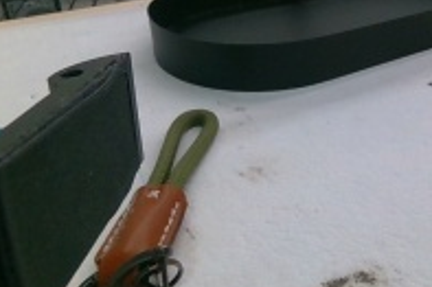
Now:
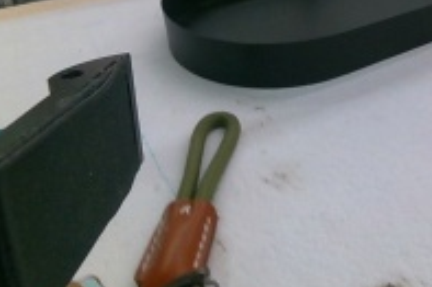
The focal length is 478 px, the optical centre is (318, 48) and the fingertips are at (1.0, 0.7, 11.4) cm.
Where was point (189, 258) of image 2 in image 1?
[152, 240]
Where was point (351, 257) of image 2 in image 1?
[324, 246]
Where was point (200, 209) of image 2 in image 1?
[170, 194]
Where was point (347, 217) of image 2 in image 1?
[322, 209]
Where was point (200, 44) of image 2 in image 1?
[187, 49]
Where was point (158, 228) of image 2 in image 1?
[125, 212]
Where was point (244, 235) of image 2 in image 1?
[215, 224]
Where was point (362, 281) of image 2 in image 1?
[334, 268]
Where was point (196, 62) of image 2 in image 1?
[180, 67]
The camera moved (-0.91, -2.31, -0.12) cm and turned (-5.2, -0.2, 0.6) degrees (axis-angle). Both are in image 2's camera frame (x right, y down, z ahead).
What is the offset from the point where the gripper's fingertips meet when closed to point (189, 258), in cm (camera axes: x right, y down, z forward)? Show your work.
Match in image 1: (152, 240)
Lens distortion: small
Corrected for the turn = (152, 240) rotated by (5.2, 0.2, -0.6) degrees = (161, 193)
Shift in y = 193 − 258 = -65 px
Pixels from centre = 193 − 48 = 145 px
Depth = (focal length × move down − pixels from centre × move ahead) / shift = (478 × (-2.31) − 145 × (-0.12)) / (-65) = (-1104.18 − (-17.4)) / (-65) = -1086.78 / (-65) = 16.7 cm
Right of the camera = (x − centre x) × depth / focal length = (189 − 318) × 16.7 / 478 = -4.5 cm
Down from the camera = (y − centre y) × depth / focal length = (258 − 48) × 16.7 / 478 = 7.3 cm
From the fingertips = (right, down, depth) − fingertips = (-4.5, 7.3, 16.7) − (1.0, 0.7, 11.4) = (-5.5, 6.6, 5.3) cm
If I closed now, would that point be between the fingertips? no
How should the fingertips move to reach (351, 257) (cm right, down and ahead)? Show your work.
Match in image 1: (324, 246)
Lens distortion: small
Corrected for the turn = (324, 246) rotated by (5.2, 0.2, -0.6) degrees = (327, 197)
Shift in y = 197 − 257 = -60 px
Pixels from centre = 197 − 48 = 149 px
Depth = (focal length × move down − pixels from centre × move ahead) / shift = (478 × (-2.31) − 149 × (-0.12)) / (-60) = (-1104.18 − (-17.88)) / (-60) = -1086.3 / (-60) = 18.1 cm
Right of the camera = (x − centre x) × depth / focal length = (351 − 318) × 18.1 / 478 = 1.2 cm
Down from the camera = (y − centre y) × depth / focal length = (257 − 48) × 18.1 / 478 = 7.9 cm
From the fingertips = (right, down, depth) − fingertips = (1.2, 7.9, 18.1) − (1.0, 0.7, 11.4) = (0.2, 7.2, 6.7) cm
If I closed now, would that point be between the fingertips? no
